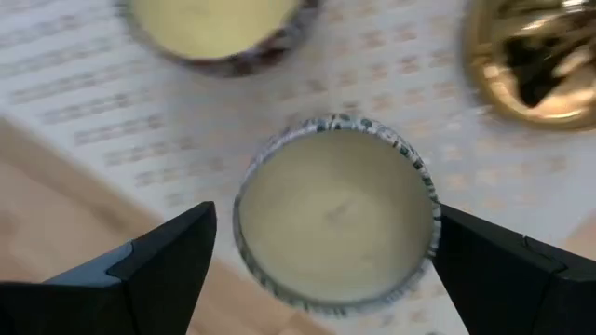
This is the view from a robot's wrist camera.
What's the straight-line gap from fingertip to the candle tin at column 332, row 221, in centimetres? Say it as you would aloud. two centimetres
